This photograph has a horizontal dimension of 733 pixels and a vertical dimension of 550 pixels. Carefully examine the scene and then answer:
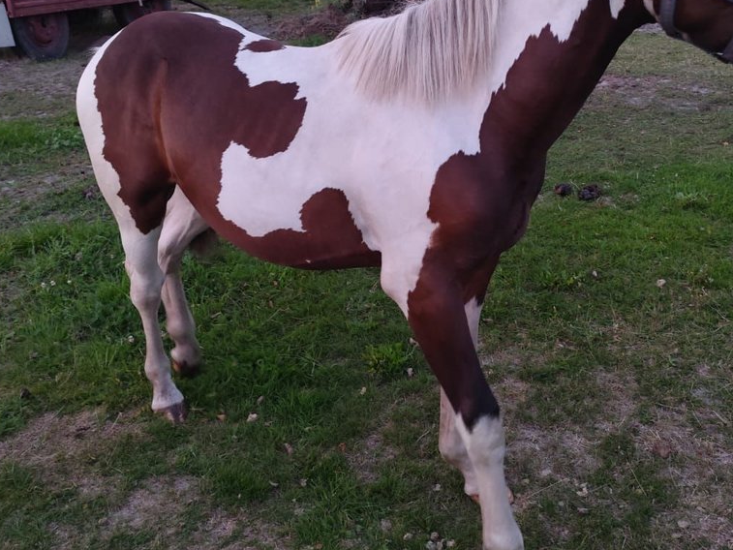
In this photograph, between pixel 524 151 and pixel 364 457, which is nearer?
pixel 524 151

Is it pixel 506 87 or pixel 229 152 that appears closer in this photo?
pixel 506 87

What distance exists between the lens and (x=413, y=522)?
253 centimetres

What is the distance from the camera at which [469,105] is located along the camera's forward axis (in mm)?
1945

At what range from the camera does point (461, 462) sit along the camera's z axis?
2583 mm

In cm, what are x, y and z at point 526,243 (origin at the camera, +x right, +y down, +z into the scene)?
(98, -20, 418)

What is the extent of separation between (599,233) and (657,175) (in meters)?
1.04

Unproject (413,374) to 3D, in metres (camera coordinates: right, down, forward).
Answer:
(0.23, 0.46, 3.29)

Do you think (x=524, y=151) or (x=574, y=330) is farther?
(x=574, y=330)

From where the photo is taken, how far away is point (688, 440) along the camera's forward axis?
2.78 m

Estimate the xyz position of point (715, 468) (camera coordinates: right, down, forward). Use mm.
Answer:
(1327, 730, 2640)

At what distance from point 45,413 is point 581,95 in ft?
8.66

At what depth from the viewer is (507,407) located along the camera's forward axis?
3.03m

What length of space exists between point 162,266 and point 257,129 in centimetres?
111

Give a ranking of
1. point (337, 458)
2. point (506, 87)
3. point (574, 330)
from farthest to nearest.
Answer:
1. point (574, 330)
2. point (337, 458)
3. point (506, 87)

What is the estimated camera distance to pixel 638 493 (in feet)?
8.40

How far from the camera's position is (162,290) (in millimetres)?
3314

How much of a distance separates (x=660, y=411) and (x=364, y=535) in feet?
4.49

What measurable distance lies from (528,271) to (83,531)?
8.23ft

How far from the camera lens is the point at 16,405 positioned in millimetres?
3184

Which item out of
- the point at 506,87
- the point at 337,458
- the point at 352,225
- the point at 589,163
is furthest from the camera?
the point at 589,163

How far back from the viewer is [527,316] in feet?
11.8

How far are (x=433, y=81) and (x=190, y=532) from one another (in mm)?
1781
